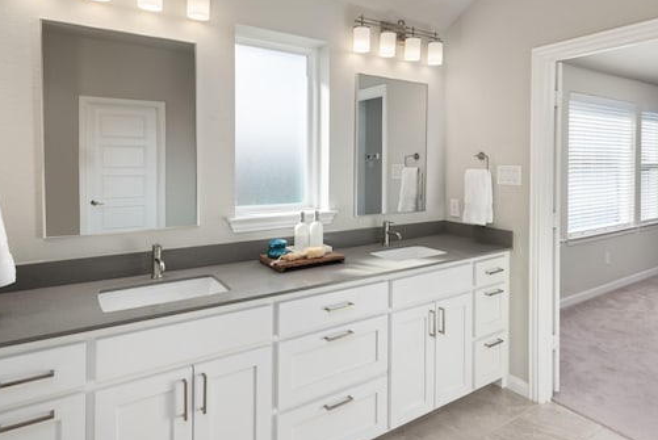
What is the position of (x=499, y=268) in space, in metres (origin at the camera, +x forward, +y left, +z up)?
(2.64, -1.04, -0.29)

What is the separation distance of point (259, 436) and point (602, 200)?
173 inches

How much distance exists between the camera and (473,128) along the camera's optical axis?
9.54 feet

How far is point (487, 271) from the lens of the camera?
257cm

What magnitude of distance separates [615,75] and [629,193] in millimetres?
1361

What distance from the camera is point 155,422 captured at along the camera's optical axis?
1576 mm

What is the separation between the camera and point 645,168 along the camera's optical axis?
5157 millimetres

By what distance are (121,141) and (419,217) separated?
193cm

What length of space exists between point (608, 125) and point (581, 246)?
1.39 m

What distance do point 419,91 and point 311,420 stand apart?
216cm

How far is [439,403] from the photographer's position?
94.5 inches

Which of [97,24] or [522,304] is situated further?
[522,304]

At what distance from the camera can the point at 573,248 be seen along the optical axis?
4280 millimetres

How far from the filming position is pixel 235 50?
2.32 m

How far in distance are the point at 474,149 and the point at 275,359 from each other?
6.34 feet

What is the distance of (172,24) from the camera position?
2.04 m

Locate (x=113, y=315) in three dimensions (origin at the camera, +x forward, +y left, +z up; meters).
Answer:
(1.51, 0.72, -0.32)

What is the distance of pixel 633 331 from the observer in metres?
3.69

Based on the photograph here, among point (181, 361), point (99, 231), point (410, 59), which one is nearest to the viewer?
point (181, 361)

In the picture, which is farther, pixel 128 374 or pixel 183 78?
pixel 183 78

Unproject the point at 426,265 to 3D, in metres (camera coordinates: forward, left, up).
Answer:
(2.25, -0.50, -0.23)

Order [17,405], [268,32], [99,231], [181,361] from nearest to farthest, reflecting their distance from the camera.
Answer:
[17,405], [181,361], [99,231], [268,32]

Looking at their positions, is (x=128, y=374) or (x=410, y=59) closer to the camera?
(x=128, y=374)
